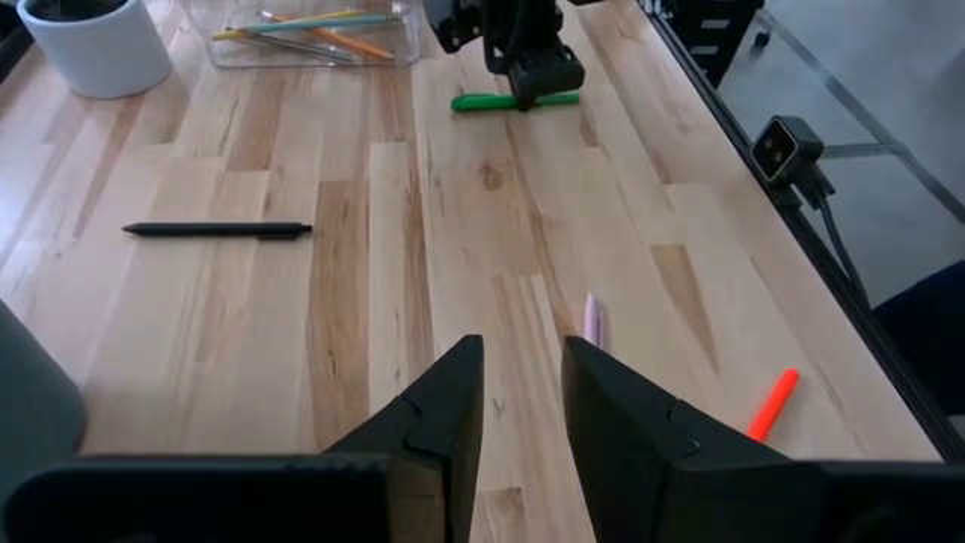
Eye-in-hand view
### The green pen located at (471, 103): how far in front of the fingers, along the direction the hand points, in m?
0.423 meters in the pointing direction.

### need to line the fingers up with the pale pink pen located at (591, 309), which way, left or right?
Hmm, right.

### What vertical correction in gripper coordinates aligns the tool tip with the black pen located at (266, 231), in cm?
Go 4.4 centimeters down.

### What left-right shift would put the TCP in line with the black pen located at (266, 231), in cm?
Something like 18.5 centimeters left.

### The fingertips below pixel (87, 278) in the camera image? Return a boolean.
True.

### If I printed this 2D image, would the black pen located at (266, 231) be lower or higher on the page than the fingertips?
The black pen located at (266, 231) is higher in the 2D image.

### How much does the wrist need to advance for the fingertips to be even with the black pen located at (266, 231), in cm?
27.7 centimeters forward.

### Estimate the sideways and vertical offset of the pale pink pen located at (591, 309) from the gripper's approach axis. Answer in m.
Move 0.068 meters right and 0.093 meters down.

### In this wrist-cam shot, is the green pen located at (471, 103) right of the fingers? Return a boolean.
False

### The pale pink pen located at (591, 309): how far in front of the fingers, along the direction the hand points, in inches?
9.3 inches.

